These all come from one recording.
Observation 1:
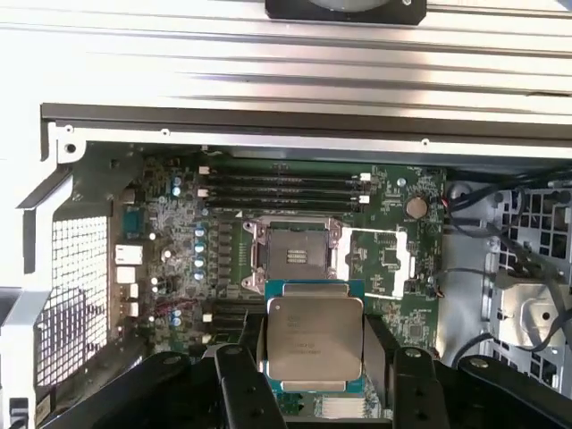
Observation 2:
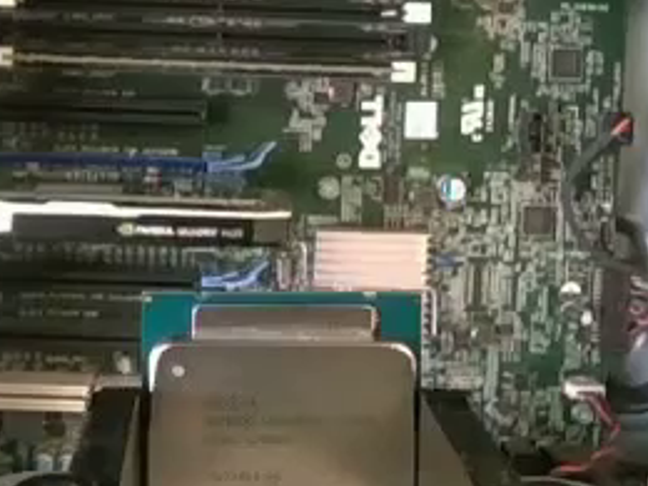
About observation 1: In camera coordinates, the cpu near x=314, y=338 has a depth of 15.7cm.
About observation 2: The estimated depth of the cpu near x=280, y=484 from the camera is 16.3cm.
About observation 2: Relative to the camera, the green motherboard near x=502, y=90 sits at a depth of 36.8cm.
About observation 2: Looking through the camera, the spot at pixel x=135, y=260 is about 35.8cm away.
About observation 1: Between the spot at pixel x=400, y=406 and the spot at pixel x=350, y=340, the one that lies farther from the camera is the spot at pixel x=350, y=340.
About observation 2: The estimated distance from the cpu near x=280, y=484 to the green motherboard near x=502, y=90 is 23.7cm.
